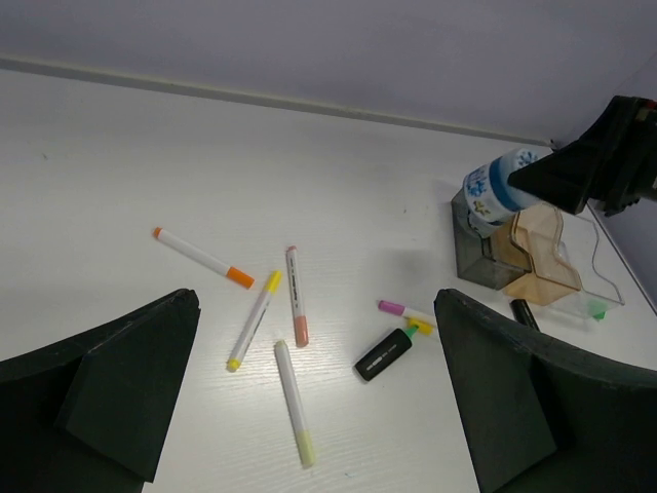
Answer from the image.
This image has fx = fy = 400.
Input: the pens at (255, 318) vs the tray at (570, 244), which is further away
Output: The tray
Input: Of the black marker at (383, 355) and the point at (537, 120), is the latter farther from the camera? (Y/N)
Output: Y
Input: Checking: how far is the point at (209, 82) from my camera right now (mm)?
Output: 626 millimetres
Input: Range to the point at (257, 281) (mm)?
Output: 457 millimetres
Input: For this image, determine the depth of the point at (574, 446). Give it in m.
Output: 0.066 metres
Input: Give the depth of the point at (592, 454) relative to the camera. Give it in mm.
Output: 63 millimetres
